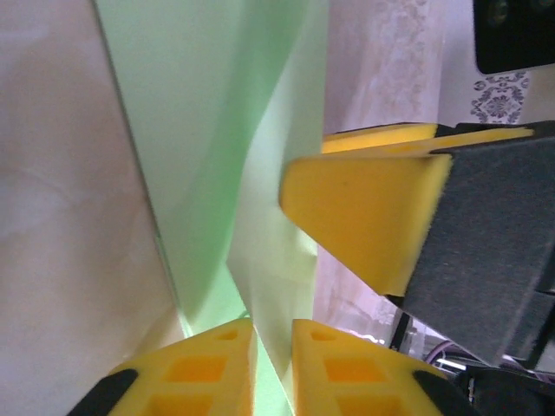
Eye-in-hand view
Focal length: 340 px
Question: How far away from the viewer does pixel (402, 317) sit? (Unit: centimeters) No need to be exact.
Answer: 41 centimeters

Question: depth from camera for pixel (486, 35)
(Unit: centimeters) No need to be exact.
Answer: 13 centimeters

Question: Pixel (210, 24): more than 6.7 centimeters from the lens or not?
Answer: Yes

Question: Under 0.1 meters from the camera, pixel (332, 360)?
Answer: Yes

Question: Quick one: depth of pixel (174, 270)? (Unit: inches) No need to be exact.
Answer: 3 inches

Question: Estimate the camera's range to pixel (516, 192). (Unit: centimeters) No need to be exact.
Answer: 6 centimeters

